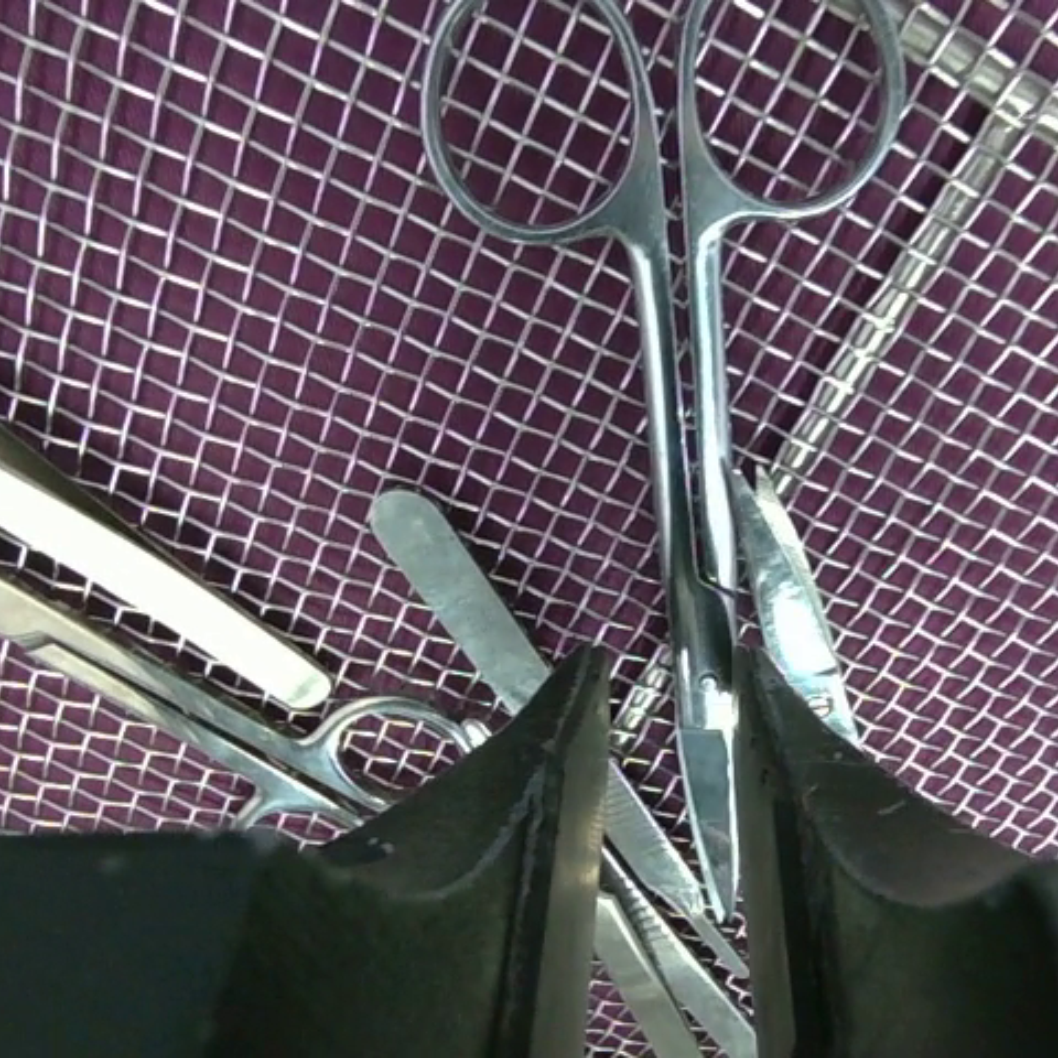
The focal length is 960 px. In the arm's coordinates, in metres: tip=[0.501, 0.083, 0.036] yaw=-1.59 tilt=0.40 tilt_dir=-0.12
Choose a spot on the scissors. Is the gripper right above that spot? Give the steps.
Scissors: at (695, 519)
Spot straight below the gripper: (668, 652)
Offset right in the picture ~ 0.004 m
Offset up in the picture ~ 0.023 m
Picture right, in the arm's axes = (cos(yaw), sin(yaw)) = (cos(-1.59), sin(-1.59)) = (-0.019, -1.000)
Picture up, in the arm's axes = (-sin(yaw), cos(yaw)) = (1.000, -0.019)
Move = offset right * picture right + offset up * picture up = 0.004 * (-0.019, -1.000) + 0.023 * (1.000, -0.019) = (0.023, -0.004) m
New position = tip + move = (0.501, 0.083) + (0.023, -0.004) = (0.524, 0.079) m
Distance to move = sqrt(0.023**2 + (-0.004)**2) = 0.023 m
Lined up (within 0.02 m)? 0.023 >= 0.02, so no
